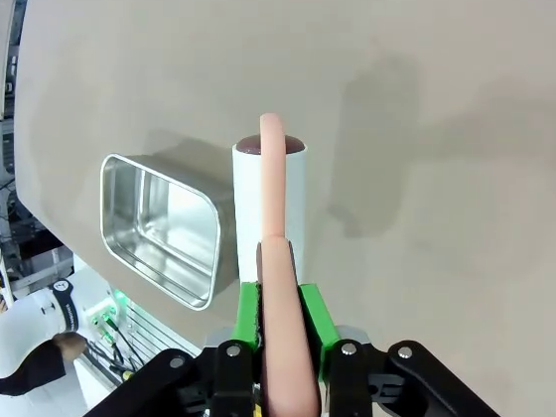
Input: How far from the camera would you say pixel (x=356, y=7) is?
Output: 259 mm
Input: what depth is the pan seen at (x=162, y=227) at
Output: 433 mm
Input: I want to know how far the roller seen at (x=268, y=198) is from the pan seen at (x=162, y=227).
Output: 289 mm
Input: The roller seen at (x=268, y=198) — depth?
Output: 182 mm
Input: Give an estimate of the distance between pixel (x=545, y=277) and pixel (x=56, y=200).
Output: 728 mm
Input: How much deeper does pixel (x=56, y=200) sit in the image than pixel (x=156, y=50)?
Output: 208 mm
Input: Depth reading at pixel (x=122, y=134)?
Output: 439 mm
Input: What's the z-distance of pixel (x=315, y=166) from the camera?
Output: 311 mm
